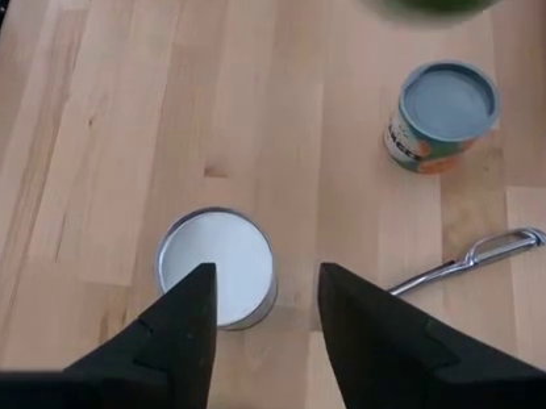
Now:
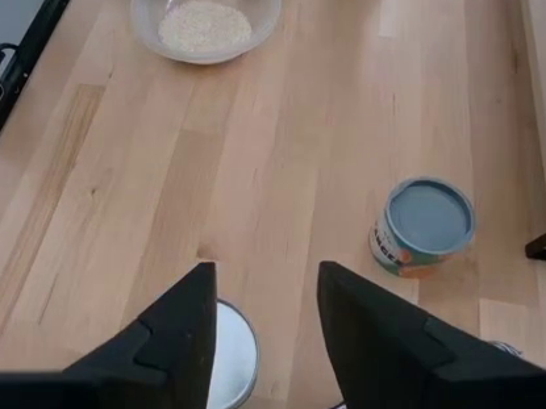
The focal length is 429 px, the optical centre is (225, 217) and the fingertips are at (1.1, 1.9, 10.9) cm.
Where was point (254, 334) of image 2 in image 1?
[269, 246]
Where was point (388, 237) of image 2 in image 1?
[404, 130]
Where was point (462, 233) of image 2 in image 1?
[485, 117]
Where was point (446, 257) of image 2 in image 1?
[468, 144]
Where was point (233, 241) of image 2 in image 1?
[241, 154]
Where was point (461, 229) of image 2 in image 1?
[483, 113]
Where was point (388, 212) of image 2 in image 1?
[403, 103]
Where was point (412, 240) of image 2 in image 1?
[430, 129]
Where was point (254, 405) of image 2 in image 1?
[277, 314]
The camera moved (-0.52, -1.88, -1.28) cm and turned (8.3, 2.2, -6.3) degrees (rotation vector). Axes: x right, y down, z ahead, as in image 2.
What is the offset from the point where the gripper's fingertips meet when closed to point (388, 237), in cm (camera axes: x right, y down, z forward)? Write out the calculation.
In image 1: (404, 130)
Lens distortion: small
Without the rotation = (404, 130) rotated by (-8.3, -2.2, 6.3) degrees = (387, 213)
Parallax in y = 213 - 237 = -24 px
Pixels from centre = 213 - 217 = -4 px
Depth = (focal length * move down - pixels from centre * move ahead) / parallax = (429 * (-1.88) - (-4) * (-1.28)) / (-24) = (-806.52 - 5.12) / (-24) = -811.64 / (-24) = 33.8 cm
Right of the camera ≈ 13.0 cm
Down from the camera ≈ 1.6 cm
Offset = (right, down, depth) - fingertips = (13.0, 1.6, 33.8) - (1.1, 1.9, 10.9) = (11.9, -0.3, 22.9) cm
Between the fingers? no
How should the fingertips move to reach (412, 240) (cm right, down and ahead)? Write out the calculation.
In image 1: (430, 129)
Lens distortion: small
Without the rotation = (430, 129) rotated by (-8.3, -2.2, 6.3) degrees = (412, 214)
Parallax in y = 214 - 240 = -26 px
Pixels from centre = 214 - 217 = -3 px
Depth = (focal length * move down - pixels from centre * move ahead) / parallax = (429 * (-1.88) - (-3) * (-1.28)) / (-26) = (-806.52 - 3.84) / (-26) = -810.36 / (-26) = 31.2 cm
Right of the camera = (x - centre x) * depth / focal length = (412 - 225) * 31.2 / 429 = 13.6 cm
Down from the camera = (y - centre y) * depth / focal length = (240 - 217) * 31.2 / 429 = 1.7 cm
Offset = (right, down, depth) - fingertips = (13.6, 1.7, 31.2) - (1.1, 1.9, 10.9) = (12.5, -0.2, 20.3) cm
Between the fingers? no
